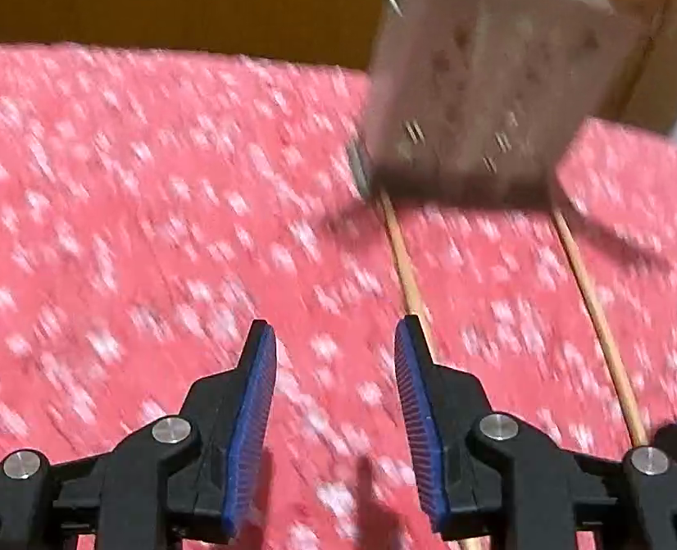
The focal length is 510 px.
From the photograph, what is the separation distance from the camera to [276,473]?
17.5cm

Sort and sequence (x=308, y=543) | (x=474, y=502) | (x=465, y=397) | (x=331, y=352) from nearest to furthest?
(x=474, y=502) < (x=465, y=397) < (x=308, y=543) < (x=331, y=352)

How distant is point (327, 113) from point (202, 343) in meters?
0.200

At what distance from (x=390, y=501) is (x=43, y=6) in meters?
1.493

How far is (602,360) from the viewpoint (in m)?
0.237

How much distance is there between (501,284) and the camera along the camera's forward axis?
0.858 feet

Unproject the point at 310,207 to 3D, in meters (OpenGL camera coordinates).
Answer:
(-0.015, 0.036, -0.273)

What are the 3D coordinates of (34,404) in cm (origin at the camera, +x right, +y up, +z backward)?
(-11.6, -5.4, -16.6)

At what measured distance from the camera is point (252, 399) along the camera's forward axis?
9.4 centimetres

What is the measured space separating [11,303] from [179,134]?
0.492 feet

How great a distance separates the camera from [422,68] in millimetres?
227

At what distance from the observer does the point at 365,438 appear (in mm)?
191

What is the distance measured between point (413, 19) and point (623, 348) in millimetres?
204

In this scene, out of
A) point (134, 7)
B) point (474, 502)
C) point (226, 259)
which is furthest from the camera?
point (134, 7)

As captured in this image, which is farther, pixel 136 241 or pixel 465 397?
pixel 136 241

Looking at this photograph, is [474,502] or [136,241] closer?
[474,502]

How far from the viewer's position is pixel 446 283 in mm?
255

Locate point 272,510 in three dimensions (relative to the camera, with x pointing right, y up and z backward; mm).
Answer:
(-23, -84, -165)

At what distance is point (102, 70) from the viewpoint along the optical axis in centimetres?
32.4

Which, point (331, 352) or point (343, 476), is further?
point (331, 352)

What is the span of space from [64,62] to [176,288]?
239 millimetres

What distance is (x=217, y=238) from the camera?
24.5cm
